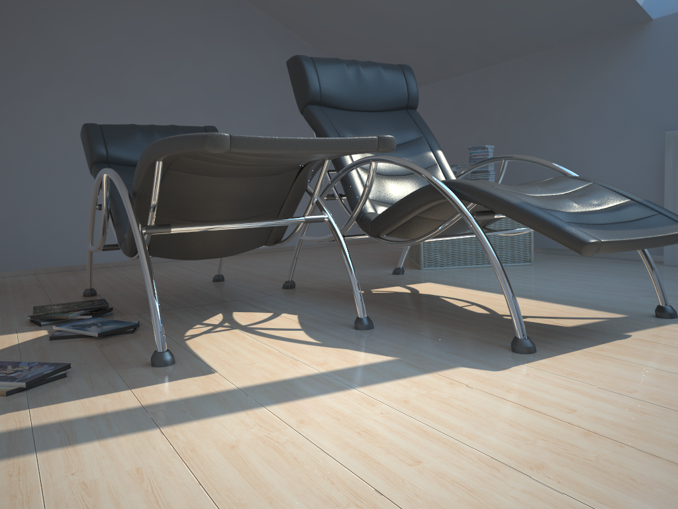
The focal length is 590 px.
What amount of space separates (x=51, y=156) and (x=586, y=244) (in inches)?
165

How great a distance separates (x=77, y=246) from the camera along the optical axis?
472 cm

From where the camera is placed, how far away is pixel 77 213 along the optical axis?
4.71m

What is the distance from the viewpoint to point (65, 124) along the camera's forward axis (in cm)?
463

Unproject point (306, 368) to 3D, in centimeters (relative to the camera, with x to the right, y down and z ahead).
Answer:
(-10, 34, 176)

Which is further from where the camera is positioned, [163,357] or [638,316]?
[638,316]

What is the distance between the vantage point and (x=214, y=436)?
1.28 m

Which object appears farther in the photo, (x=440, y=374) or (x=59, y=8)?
(x=59, y=8)

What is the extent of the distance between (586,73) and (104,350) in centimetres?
358

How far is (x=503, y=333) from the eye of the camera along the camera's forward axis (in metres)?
2.08

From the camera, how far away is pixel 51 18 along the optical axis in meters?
4.53

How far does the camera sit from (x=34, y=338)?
2.33 metres

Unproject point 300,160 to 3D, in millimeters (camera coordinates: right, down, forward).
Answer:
(-122, -301, 1876)

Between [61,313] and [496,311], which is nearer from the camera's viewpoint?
[496,311]

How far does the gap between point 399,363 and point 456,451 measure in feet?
2.02

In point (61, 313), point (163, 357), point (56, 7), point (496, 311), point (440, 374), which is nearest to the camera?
point (440, 374)

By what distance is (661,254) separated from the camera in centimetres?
371

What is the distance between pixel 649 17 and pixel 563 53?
0.66 m

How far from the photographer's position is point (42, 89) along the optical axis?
14.9 feet

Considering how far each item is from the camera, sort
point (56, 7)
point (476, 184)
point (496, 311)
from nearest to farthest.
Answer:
point (476, 184), point (496, 311), point (56, 7)

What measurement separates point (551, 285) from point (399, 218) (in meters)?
1.09

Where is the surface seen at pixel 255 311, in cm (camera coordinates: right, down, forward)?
(-38, 26, 267)

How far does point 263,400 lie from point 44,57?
4.13 m
